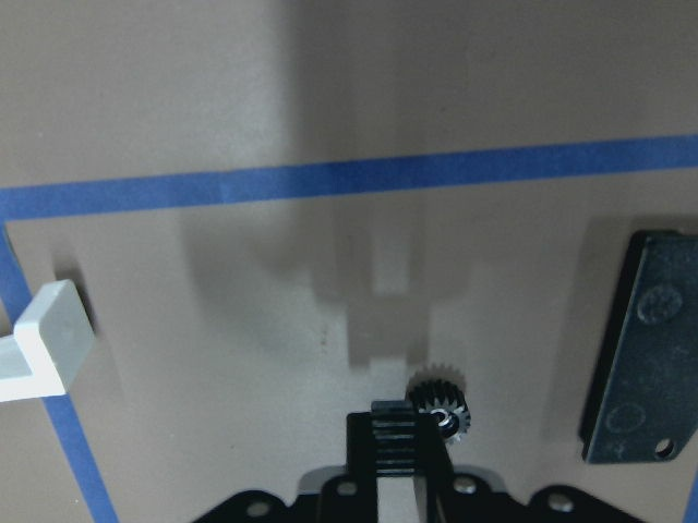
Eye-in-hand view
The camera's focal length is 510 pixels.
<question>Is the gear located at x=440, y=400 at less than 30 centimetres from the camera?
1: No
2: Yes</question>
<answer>2</answer>
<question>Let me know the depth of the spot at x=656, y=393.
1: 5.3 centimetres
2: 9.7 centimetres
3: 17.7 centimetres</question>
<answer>3</answer>
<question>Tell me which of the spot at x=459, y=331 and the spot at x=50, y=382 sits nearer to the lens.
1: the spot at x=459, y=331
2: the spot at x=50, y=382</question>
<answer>2</answer>
